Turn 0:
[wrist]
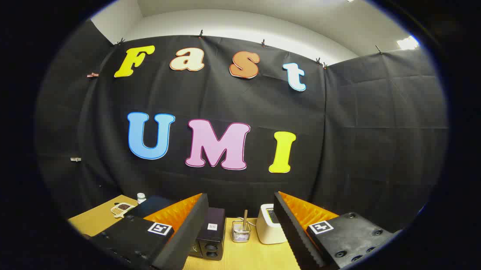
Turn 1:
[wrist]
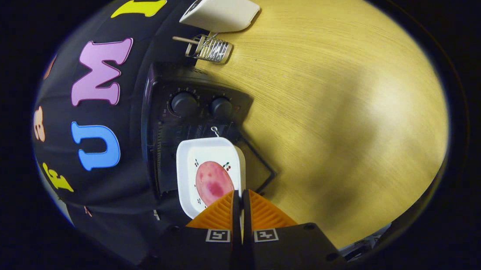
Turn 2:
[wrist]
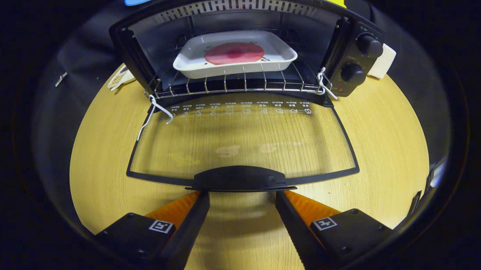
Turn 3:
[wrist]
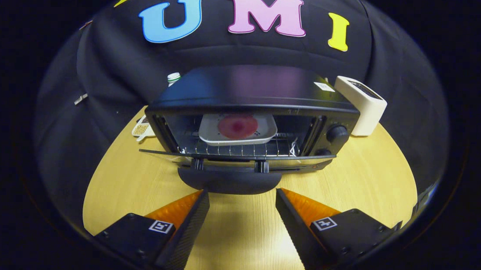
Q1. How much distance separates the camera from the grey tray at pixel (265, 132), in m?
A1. 0.264

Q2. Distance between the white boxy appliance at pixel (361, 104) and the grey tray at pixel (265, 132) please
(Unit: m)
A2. 0.335

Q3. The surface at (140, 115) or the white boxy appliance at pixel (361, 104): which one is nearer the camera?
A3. white boxy appliance at pixel (361, 104)

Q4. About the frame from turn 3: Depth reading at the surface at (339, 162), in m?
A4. 0.288

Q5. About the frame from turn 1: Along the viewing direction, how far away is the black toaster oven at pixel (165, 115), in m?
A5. 0.185

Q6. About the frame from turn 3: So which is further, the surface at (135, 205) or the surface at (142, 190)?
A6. surface at (142, 190)

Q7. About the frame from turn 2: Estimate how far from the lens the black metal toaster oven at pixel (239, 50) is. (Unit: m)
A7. 0.160

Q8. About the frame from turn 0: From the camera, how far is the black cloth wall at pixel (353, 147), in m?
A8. 0.746

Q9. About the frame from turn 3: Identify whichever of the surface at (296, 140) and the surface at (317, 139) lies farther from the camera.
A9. surface at (296, 140)

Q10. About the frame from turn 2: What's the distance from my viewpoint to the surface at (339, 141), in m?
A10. 0.179

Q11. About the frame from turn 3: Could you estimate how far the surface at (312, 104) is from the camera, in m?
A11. 0.160

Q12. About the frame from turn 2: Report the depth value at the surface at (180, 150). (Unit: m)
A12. 0.178

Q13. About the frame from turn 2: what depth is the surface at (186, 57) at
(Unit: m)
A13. 0.155

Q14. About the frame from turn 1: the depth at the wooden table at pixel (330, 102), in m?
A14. 0.178

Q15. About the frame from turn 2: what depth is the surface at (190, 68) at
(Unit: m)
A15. 0.125

